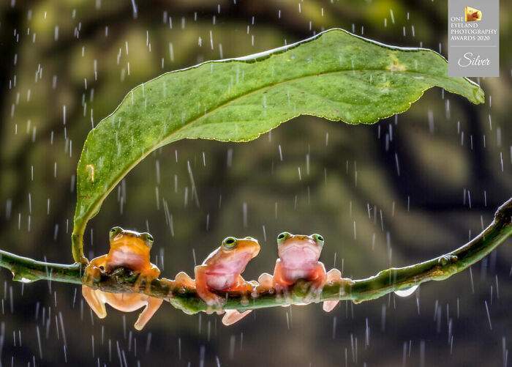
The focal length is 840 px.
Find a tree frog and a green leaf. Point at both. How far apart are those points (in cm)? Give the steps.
Tree frog: at (131, 260), depth ≈ 24.2 cm
Green leaf: at (256, 102), depth ≈ 26.2 cm
Difference across the image ≈ 5.9 cm
Depth difference = 26.2 - 24.2 = 2.0 cm
Distance = √(difference across the image² + depth difference²) = √(5.9² + 2.0²) = 6.2 cm
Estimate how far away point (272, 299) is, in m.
0.233
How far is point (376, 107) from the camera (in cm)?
26.3
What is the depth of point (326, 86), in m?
0.261
